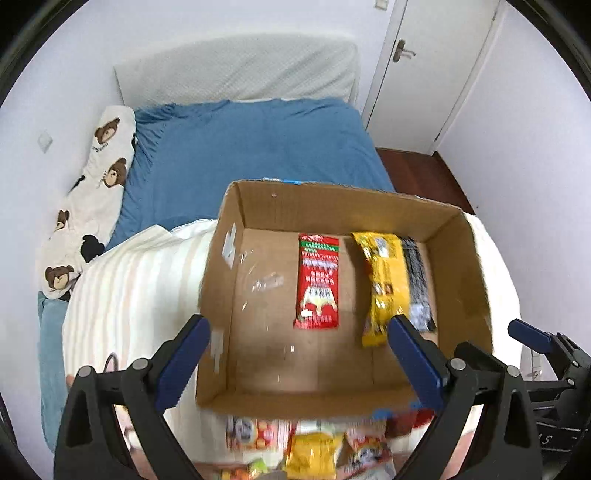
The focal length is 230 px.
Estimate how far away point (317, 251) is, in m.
0.32
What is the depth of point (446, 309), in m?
0.29
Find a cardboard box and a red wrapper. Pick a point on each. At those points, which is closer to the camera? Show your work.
Cardboard box: at (261, 367), depth: about 25.6 cm
Red wrapper: at (317, 309), depth: about 28.9 cm
Compare the depths: 25.6 < 28.9
Closer: cardboard box
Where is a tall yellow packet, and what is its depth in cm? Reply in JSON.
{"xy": [384, 254], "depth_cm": 29.2}
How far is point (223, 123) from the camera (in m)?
0.99
